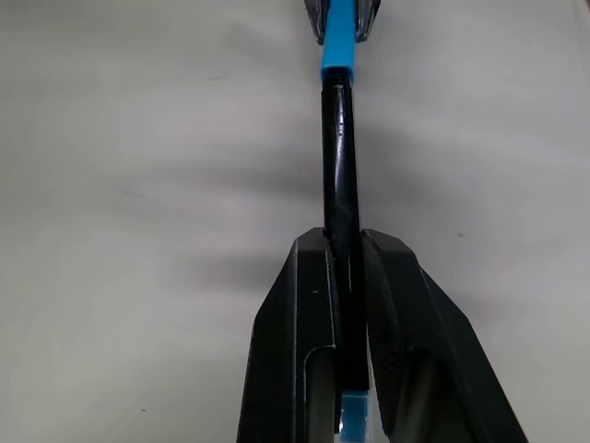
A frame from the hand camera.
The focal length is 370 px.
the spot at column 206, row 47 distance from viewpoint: 18 centimetres
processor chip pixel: not in this picture
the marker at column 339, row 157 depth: 10 centimetres
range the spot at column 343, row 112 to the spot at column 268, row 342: 7 centimetres
